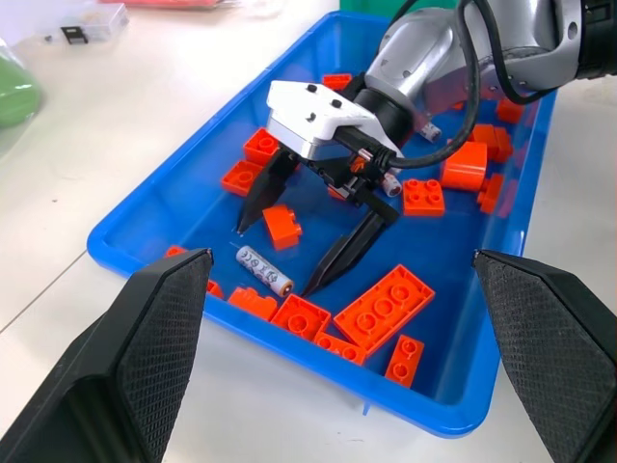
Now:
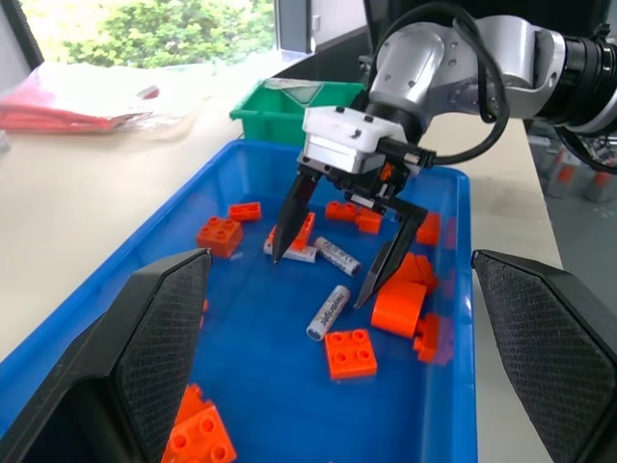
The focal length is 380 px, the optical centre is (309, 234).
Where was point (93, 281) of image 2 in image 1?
[217, 117]
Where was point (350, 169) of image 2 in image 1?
moved
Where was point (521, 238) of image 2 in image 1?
[611, 125]
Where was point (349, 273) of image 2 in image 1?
[427, 138]
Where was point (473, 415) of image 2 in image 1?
[517, 231]
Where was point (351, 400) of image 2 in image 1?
[415, 233]
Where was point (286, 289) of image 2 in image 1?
hidden
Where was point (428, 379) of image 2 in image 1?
[485, 224]
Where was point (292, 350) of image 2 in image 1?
hidden
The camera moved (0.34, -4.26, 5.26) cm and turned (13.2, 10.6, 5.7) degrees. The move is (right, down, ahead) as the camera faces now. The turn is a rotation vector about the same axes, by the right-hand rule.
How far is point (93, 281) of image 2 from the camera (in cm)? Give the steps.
Match in image 1: (217, 117)
Lens distortion: small
With the camera's turn undone = (217, 117) rotated by (-13.2, -10.6, -5.7) degrees = (136, 217)
Parallax in y = 217 - 281 = -64 px
Pixels from centre = 217 - 234 = -17 px
Depth = (focal length * move down - pixels from centre * move ahead) / parallax = (380 * (-4.26) - (-17) * 5.26) / (-64) = (-1618.8 - (-89.42)) / (-64) = -1529.38 / (-64) = 23.9 cm
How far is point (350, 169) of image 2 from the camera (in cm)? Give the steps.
Match in image 1: it moved, so can't triangulate
Estimated depth ~ 22.0 cm
